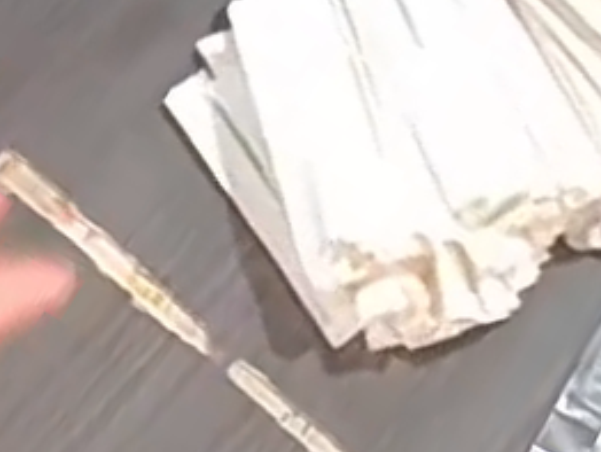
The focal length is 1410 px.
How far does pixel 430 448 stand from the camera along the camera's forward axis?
1.322 ft

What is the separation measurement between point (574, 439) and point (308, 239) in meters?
0.096

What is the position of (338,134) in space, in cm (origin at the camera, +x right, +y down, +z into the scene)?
(1.1, -2.6, 41.0)

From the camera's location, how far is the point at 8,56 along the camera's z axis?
432mm

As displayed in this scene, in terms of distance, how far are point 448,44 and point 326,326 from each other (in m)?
0.090

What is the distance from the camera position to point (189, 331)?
0.412 metres

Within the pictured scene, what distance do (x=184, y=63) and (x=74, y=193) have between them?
0.053 m

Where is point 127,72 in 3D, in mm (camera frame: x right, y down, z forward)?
(-53, -47, 435)

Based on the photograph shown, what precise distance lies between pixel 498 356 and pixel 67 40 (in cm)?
16.2

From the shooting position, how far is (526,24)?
0.414 m

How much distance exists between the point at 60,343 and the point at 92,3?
108 mm

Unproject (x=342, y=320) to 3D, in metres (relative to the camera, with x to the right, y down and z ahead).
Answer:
(0.012, 0.027, 0.412)

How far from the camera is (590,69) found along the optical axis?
0.408m

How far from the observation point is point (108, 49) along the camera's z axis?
1.431 ft

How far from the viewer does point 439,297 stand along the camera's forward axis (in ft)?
1.314

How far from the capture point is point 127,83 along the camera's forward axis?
0.434m

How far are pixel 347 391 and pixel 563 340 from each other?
0.065 m

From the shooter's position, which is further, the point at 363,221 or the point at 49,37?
the point at 49,37

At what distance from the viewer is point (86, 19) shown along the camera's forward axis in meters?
0.438
